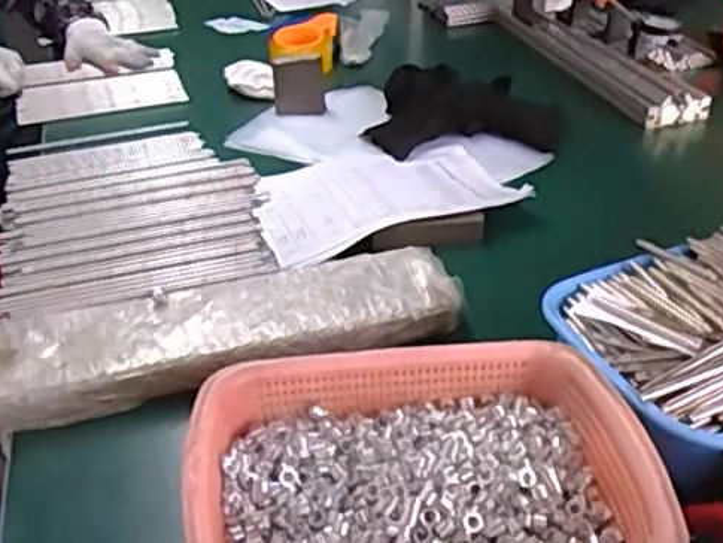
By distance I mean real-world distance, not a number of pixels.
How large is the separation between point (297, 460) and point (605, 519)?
20.9cm

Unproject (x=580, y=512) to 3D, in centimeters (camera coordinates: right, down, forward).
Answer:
(14.4, 15.8, 56.5)

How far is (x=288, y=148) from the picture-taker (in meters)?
1.068

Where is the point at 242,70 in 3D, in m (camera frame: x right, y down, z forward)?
(-0.171, -0.288, 1.203)

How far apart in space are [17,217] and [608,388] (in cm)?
55.5

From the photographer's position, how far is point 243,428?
1.989 feet

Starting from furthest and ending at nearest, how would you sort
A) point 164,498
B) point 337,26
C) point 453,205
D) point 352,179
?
point 337,26 → point 352,179 → point 453,205 → point 164,498

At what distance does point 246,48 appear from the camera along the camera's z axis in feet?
4.520

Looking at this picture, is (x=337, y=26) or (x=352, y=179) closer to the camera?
(x=352, y=179)

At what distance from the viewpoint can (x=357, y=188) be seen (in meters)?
0.968

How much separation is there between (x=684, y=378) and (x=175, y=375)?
38.6 centimetres

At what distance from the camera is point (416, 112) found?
1067 mm

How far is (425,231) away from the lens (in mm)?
873

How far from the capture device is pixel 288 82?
3.890 ft

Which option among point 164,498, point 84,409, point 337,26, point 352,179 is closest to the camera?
point 164,498

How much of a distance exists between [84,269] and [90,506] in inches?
9.89

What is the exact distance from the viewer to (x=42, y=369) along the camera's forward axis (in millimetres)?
662

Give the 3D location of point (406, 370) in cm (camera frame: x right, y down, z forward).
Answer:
(3.3, 7.4, 63.4)

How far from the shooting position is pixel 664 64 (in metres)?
1.221

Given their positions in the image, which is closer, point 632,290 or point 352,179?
point 632,290

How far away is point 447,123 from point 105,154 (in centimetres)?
43.9

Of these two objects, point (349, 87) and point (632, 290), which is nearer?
point (632, 290)

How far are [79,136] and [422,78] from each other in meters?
0.456
